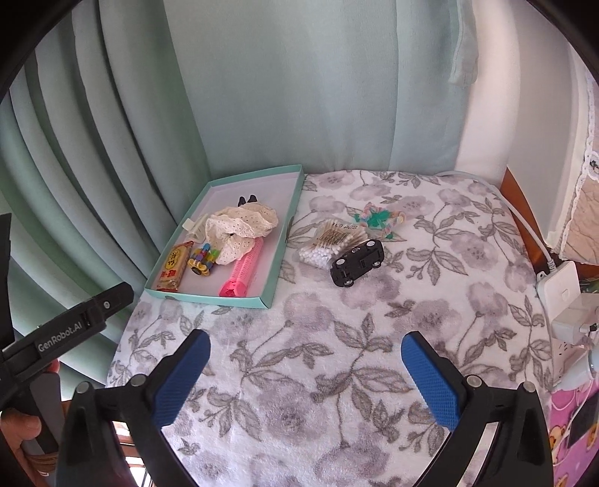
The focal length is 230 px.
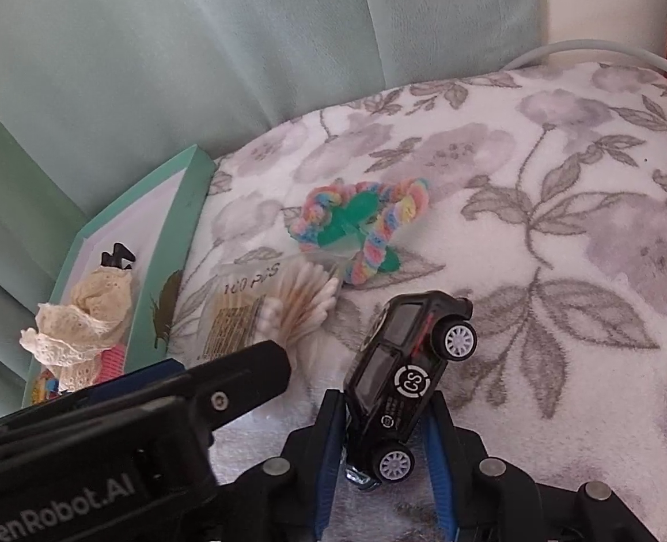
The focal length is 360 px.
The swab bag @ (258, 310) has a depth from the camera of 13.9 centimeters.
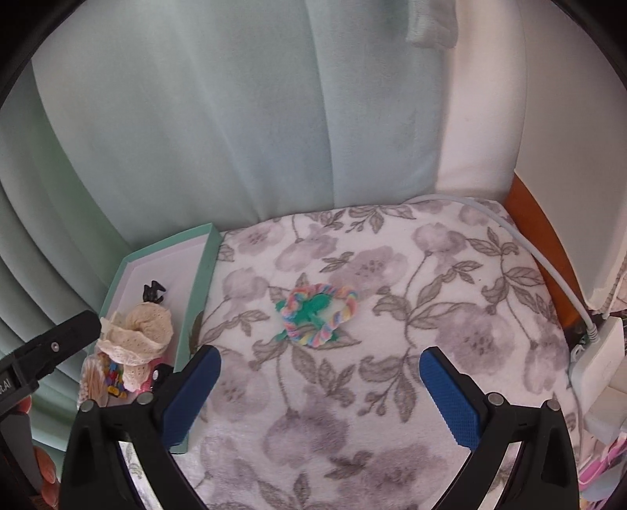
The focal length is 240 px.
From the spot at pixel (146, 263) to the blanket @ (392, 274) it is 40.5 centimeters.
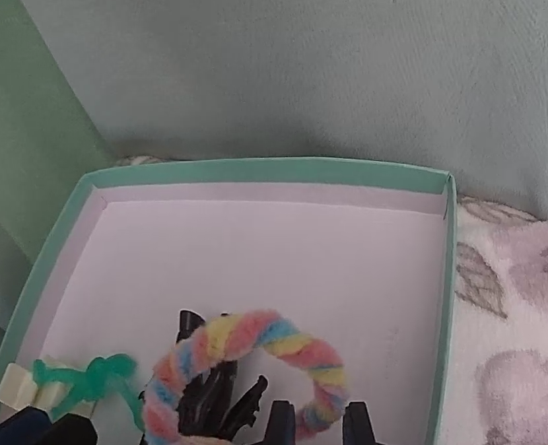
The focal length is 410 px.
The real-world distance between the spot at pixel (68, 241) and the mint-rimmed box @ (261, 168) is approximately 13.8 centimeters.
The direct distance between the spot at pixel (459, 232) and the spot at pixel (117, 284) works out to 19.3 centimeters.
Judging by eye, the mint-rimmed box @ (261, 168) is 21.4 centimeters from the camera.
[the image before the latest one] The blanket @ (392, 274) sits 22.9 centimeters from the camera.
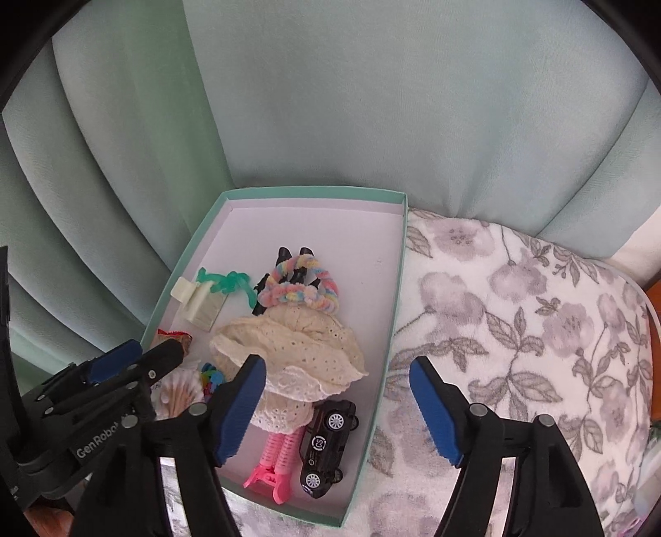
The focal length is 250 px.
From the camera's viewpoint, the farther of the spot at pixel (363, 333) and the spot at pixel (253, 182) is the spot at pixel (253, 182).
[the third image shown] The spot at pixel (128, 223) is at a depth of 30.4 centimeters.
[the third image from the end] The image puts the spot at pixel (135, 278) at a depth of 34.3 centimeters.
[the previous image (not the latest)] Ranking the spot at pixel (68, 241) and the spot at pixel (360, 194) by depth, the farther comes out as the spot at pixel (68, 241).
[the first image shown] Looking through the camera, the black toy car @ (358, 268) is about 27.1 centimeters away.
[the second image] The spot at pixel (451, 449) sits 8.0 centimeters from the camera.
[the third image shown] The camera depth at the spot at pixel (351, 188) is 27.5 centimeters.
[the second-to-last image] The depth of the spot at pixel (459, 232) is 18.5 centimeters.
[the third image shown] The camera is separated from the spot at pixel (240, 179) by 26.3 centimeters.
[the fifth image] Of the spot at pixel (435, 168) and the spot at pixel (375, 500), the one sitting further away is the spot at pixel (435, 168).
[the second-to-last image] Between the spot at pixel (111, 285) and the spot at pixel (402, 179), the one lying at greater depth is the spot at pixel (111, 285).
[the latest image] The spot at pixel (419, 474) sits 14.3 centimeters from the camera.
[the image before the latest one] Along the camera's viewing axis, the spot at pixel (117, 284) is 22.8 centimeters out.
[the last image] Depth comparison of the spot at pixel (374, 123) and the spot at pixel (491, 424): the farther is the spot at pixel (374, 123).
